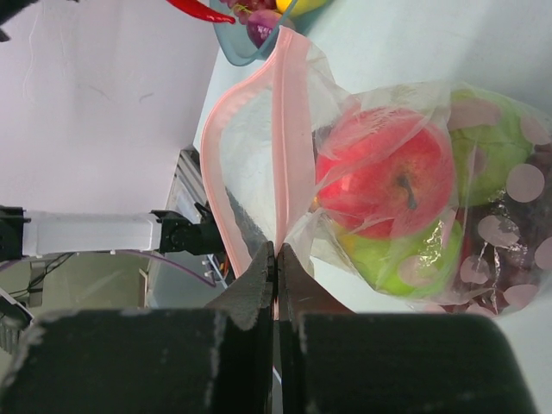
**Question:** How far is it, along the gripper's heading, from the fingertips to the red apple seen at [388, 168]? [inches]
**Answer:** approximately 2.6 in

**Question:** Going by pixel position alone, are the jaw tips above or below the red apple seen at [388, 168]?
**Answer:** below

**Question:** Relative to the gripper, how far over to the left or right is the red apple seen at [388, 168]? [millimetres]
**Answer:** 69 mm right

